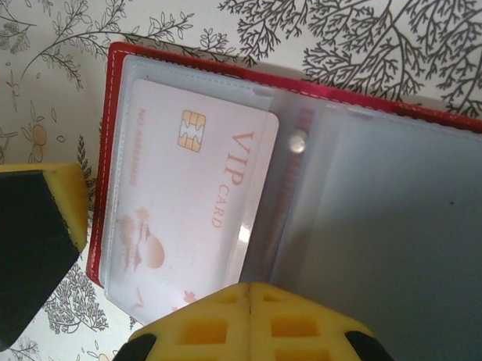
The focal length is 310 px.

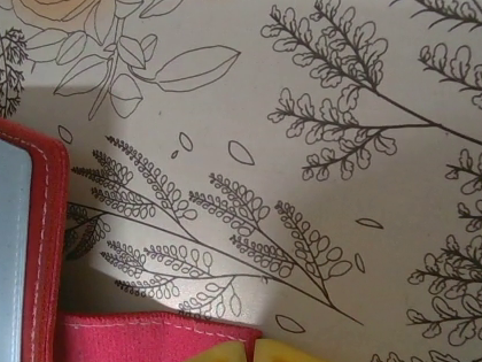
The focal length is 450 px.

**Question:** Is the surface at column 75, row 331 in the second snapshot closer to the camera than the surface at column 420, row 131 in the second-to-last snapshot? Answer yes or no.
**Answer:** No.

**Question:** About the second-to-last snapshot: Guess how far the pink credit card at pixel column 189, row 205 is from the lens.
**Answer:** 10.5 cm.

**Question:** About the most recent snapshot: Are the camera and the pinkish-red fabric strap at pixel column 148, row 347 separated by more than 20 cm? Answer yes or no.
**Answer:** No.

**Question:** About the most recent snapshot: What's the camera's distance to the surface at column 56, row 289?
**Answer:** 10.1 cm.

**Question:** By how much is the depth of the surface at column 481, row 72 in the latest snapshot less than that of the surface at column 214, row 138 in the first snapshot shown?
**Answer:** 2.2 cm.

